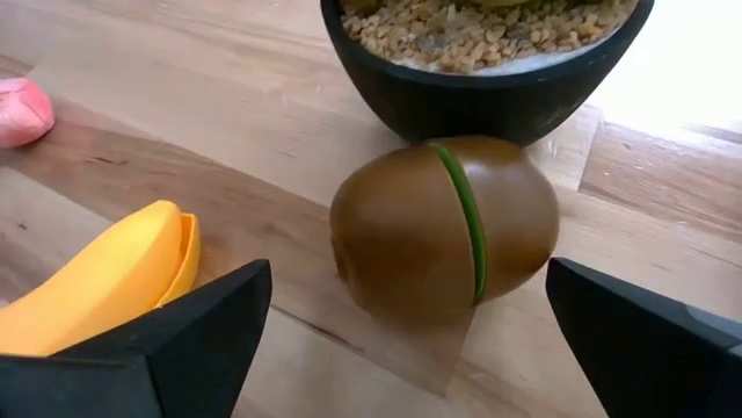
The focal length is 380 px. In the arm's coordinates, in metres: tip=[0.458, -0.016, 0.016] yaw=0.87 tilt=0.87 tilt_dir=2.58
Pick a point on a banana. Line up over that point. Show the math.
Banana: pixel (130, 272)
Spot straight below the gripper: (415, 274)
Gap right in the picture ≈ -0.089 m
Gap up in the picture ≈ 0.003 m
Picture right, in the arm's axes = (cos(yaw), sin(yaw)) = (cos(0.87), sin(0.87)) = (0.645, 0.764)
Picture up, in the arm's axes = (-sin(yaw), cos(yaw)) = (-0.764, 0.645)
Move = gap right × picture right + gap up × picture up = -0.089 × (0.645, 0.764) + 0.003 × (-0.764, 0.645) = (-0.060, -0.066) m
Target = tip + move = (0.458, -0.016) + (-0.060, -0.066) = (0.398, -0.082) m
Distance to move = √((-0.060)² + (-0.066)²) = 0.089 m
Lined up before moving (within 0.02 m)? 0.089 ≥ 0.02, so no
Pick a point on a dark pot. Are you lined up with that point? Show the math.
Dark pot: pixel (429, 105)
Spot straight below the gripper: (415, 274)
Gap right in the picture ≈ 0.008 m
Gap up in the picture ≈ 0.041 m
Picture right, in the arm's axes = (cos(yaw), sin(yaw)) = (cos(0.87), sin(0.87)) = (0.645, 0.764)
Picture up, in the arm's axes = (-sin(yaw), cos(yaw)) = (-0.764, 0.645)
Move = gap right × picture right + gap up × picture up = 0.008 × (0.645, 0.764) + 0.041 × (-0.764, 0.645) = (-0.026, 0.033) m
Target = tip + move = (0.458, -0.016) + (-0.026, 0.033) = (0.432, 0.017) m
Distance to move = √((-0.026)² + 0.033²) = 0.042 m
Lined up (within 0.02 m)? 0.042 ≥ 0.02, so no
